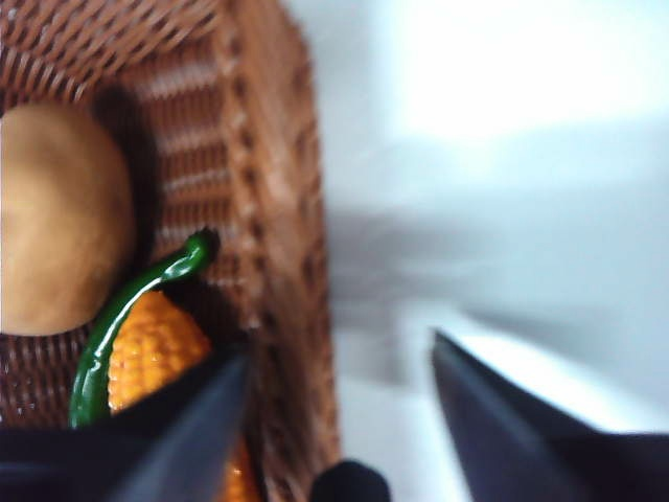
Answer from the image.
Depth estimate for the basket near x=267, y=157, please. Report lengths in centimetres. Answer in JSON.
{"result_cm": 10.8}
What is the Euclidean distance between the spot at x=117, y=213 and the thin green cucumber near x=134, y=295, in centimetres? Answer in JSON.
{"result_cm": 3.2}
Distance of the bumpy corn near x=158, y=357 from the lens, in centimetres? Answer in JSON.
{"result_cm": 15.9}
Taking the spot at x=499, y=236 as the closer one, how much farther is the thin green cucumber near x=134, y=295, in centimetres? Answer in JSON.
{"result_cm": 3.5}
